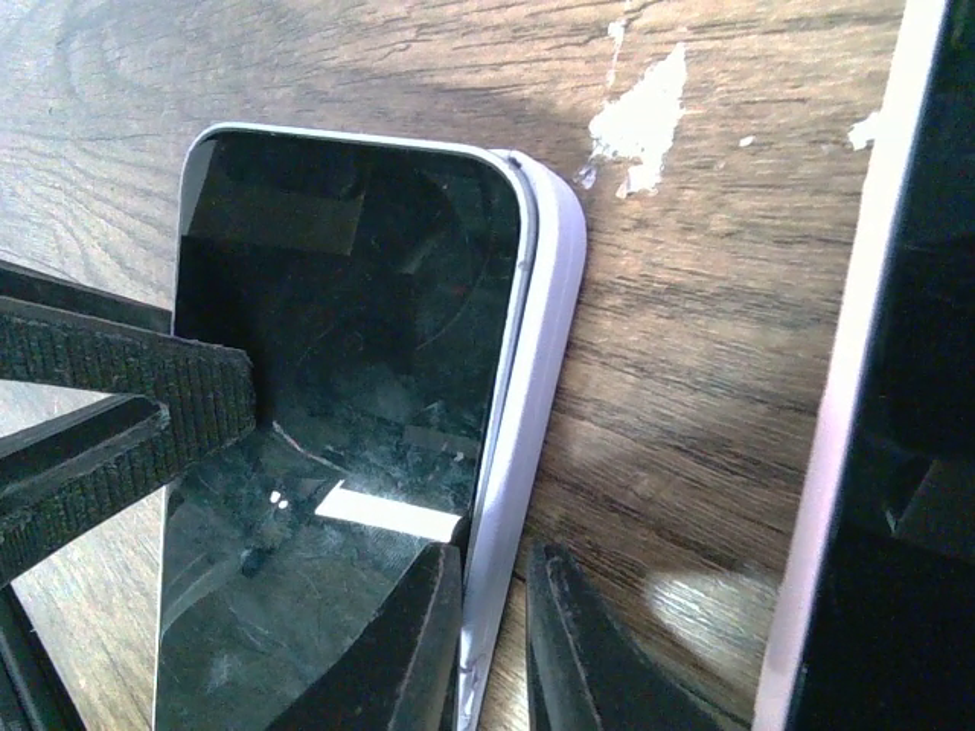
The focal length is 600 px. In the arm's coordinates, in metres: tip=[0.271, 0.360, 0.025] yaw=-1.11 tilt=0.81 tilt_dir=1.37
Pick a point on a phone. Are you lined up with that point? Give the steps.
Phone: at (393, 280)
Going straight down, the gripper lands at: (494, 579)
Offset right in the picture ≈ -0.012 m
Offset up in the picture ≈ 0.048 m
Picture right, in the arm's axes = (cos(yaw), sin(yaw)) = (cos(-1.11), sin(-1.11)) = (0.445, -0.896)
Picture up, in the arm's axes = (-sin(yaw), cos(yaw)) = (0.896, 0.445)
Move = offset right × picture right + offset up × picture up = -0.012 × (0.445, -0.896) + 0.048 × (0.896, 0.445) = (0.038, 0.032) m
Goal = tip + move = (0.271, 0.360) + (0.038, 0.032) = (0.309, 0.392) m
Length of the move = √(0.038² + 0.032²) = 0.050 m
Lined up (within 0.02 m)? 0.050 ≥ 0.02, so no
